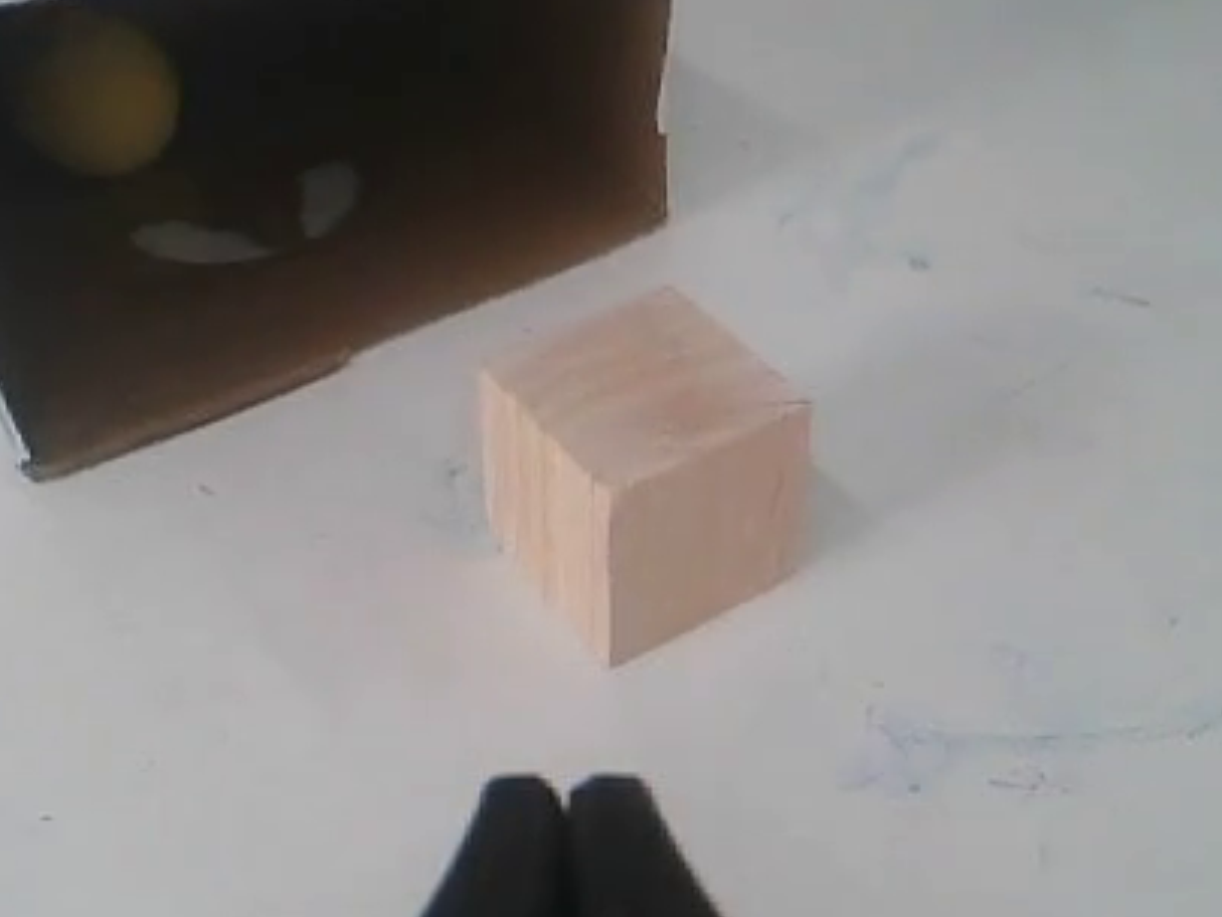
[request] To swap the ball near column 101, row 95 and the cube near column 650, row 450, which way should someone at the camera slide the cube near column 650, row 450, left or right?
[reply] left
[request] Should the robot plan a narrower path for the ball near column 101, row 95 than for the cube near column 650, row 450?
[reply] yes
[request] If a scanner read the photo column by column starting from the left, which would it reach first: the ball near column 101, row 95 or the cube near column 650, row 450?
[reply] the ball
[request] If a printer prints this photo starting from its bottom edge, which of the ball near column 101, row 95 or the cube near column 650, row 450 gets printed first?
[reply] the cube
